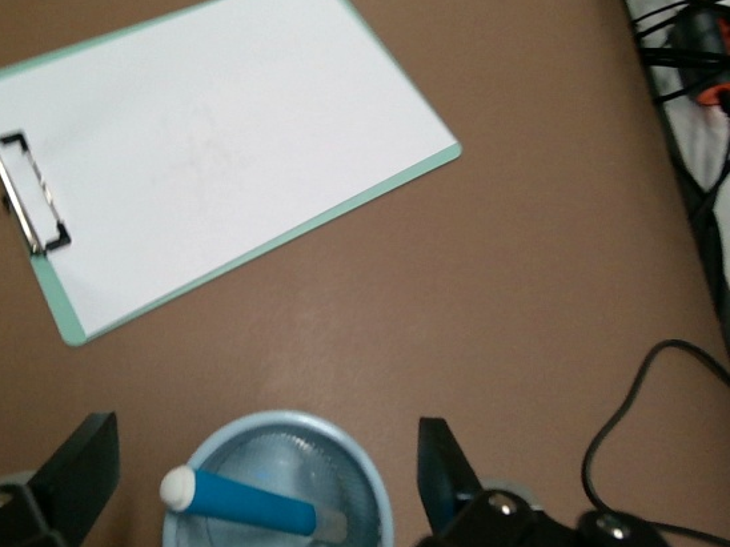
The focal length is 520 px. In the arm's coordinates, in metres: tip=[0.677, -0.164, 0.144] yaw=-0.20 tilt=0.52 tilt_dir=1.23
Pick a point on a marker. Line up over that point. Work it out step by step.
Marker: at (253, 502)
Spot straight below the gripper: (268, 437)
Gap right in the picture ≈ -0.006 m
Gap up in the picture ≈ -0.025 m
Picture right, in the arm's axes = (cos(yaw), sin(yaw)) = (cos(-0.20), sin(-0.20)) = (0.980, -0.199)
Picture up, in the arm's axes = (-sin(yaw), cos(yaw)) = (0.199, 0.980)
Move = gap right × picture right + gap up × picture up = -0.006 × (0.980, -0.199) + (-0.025) × (0.199, 0.980) = (-0.011, -0.023) m
New position = tip + move = (0.677, -0.164) + (-0.011, -0.023) = (0.666, -0.187) m
Distance to move = √((-0.011)² + (-0.023)²) = 0.025 m
Already lined up (within 0.02 m)? 0.025 ≥ 0.02, so no
